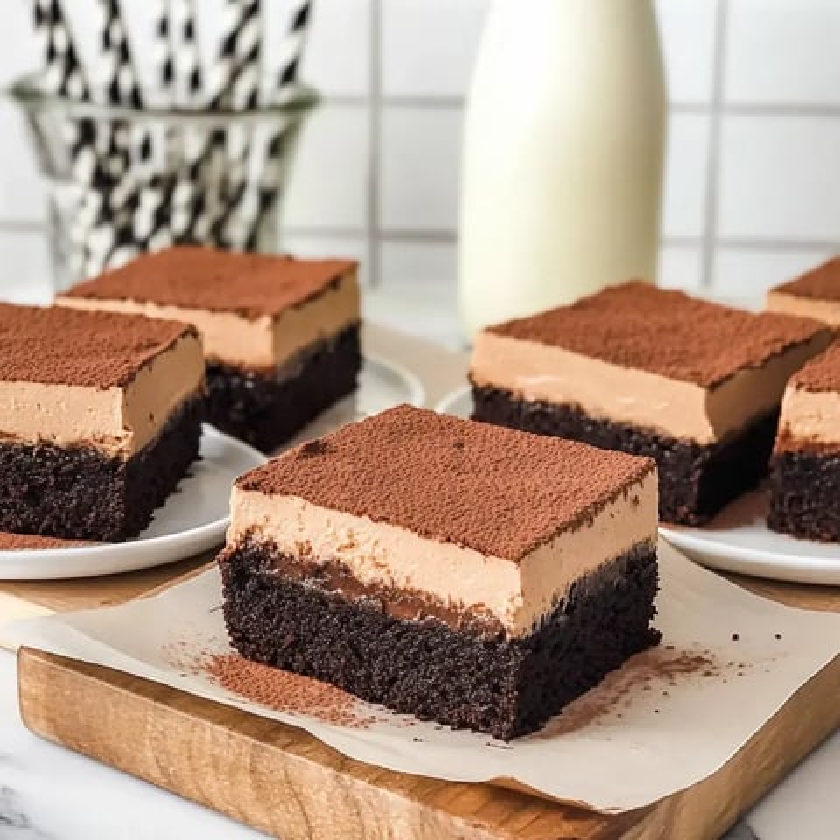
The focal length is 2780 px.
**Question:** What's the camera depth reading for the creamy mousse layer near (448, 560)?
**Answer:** 49.7 cm

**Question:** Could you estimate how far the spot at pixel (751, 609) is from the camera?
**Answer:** 54.5 cm

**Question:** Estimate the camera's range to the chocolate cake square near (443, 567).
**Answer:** 49.9 cm

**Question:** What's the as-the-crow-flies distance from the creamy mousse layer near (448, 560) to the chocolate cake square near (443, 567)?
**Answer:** 0.2 cm

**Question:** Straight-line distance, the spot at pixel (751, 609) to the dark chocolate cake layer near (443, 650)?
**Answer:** 7.2 cm

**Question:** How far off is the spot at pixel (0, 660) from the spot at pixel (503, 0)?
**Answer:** 24.7 cm

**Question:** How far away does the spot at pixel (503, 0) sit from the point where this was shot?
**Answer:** 70.9 cm

